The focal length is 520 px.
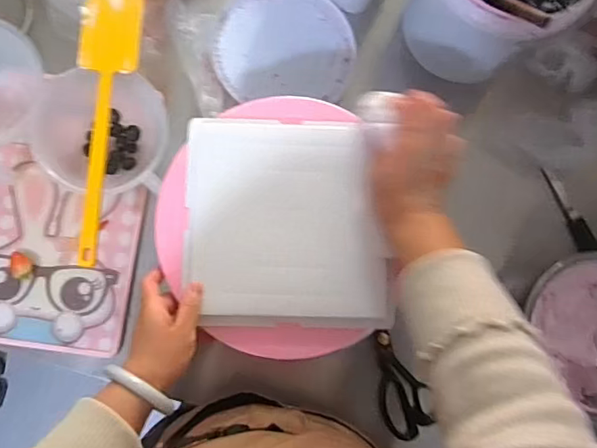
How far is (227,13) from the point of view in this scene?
0.72 metres

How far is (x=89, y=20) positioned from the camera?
61.3 centimetres

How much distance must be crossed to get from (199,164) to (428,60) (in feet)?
1.22

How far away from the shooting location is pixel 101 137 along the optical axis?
0.59 m

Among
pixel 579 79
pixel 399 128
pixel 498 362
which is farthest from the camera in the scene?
pixel 579 79

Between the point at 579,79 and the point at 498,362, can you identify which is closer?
the point at 498,362

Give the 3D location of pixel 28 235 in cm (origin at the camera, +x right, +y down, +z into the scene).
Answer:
(-35.1, 1.5, 66.7)

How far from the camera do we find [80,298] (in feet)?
2.16

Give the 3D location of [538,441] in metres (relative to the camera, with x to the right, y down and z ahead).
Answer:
(0.158, 0.144, 0.349)

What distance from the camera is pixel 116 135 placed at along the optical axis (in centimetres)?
66.9

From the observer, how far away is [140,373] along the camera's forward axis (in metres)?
0.48

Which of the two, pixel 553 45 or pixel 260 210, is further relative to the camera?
pixel 553 45

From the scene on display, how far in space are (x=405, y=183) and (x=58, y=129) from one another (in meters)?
0.42

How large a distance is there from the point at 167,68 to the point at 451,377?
1.847ft

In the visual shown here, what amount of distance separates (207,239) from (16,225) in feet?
0.94

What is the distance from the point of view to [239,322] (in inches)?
22.38

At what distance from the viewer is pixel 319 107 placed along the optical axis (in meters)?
0.61

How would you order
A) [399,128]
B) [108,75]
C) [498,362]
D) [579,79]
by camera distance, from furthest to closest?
[579,79] > [108,75] > [399,128] > [498,362]

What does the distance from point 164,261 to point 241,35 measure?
0.34m

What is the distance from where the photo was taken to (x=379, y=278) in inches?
22.16

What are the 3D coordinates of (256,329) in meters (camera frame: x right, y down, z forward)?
(-0.046, 0.116, 0.570)

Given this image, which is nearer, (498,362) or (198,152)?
(498,362)

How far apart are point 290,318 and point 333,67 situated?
0.37 metres
